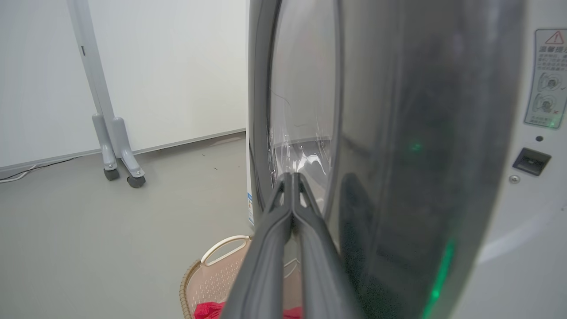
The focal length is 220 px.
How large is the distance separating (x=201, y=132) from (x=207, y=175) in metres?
0.22

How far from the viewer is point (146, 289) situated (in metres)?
0.49

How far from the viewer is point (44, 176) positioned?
2.857 feet

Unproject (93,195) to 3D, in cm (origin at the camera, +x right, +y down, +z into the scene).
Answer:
(-68.7, 6.9, 77.9)

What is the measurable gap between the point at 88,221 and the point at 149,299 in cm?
38.8

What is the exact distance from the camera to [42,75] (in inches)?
27.68

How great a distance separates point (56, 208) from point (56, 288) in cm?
36.8

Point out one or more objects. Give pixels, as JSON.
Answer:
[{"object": "door", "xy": [376, 155]}]

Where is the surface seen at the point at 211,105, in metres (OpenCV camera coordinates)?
(-0.321, -0.328, 0.999)

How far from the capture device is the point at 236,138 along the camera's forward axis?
4.348 ft

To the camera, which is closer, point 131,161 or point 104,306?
point 104,306

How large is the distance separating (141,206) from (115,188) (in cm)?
18.7

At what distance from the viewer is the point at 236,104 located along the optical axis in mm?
1072

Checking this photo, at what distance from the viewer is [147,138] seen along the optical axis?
890mm

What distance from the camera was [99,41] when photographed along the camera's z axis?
0.69 m

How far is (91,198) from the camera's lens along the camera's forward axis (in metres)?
0.76

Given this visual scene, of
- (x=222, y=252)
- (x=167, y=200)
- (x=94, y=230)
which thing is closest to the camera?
(x=222, y=252)

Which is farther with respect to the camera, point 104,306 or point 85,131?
point 85,131
